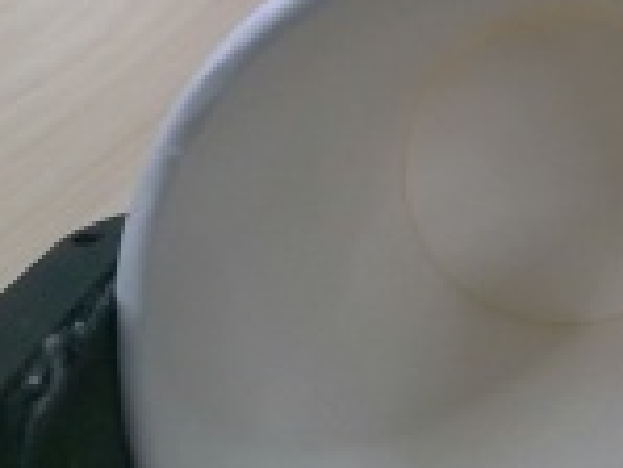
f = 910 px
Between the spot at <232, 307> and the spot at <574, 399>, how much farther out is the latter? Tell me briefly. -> About 2.1 cm further away.
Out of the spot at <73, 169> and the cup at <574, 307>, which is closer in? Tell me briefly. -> The cup at <574, 307>, it seems.
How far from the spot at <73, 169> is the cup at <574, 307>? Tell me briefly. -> Looks like 18.2 cm.
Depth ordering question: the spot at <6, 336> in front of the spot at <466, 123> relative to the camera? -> Yes
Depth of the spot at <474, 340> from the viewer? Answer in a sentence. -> The spot at <474, 340> sits about 12.5 cm away.
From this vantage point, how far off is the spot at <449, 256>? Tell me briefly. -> Maybe 12.9 cm.
